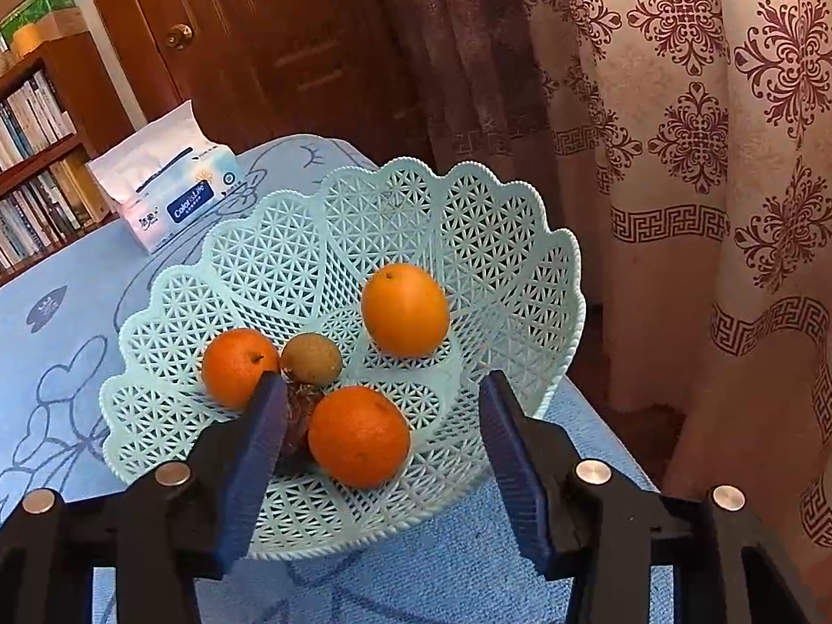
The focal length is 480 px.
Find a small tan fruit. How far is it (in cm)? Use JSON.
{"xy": [308, 358], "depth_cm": 21.1}
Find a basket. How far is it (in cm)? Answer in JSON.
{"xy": [287, 268], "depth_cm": 28.1}
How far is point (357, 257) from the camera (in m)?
0.278
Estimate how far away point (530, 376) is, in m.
0.158
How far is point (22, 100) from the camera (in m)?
0.991
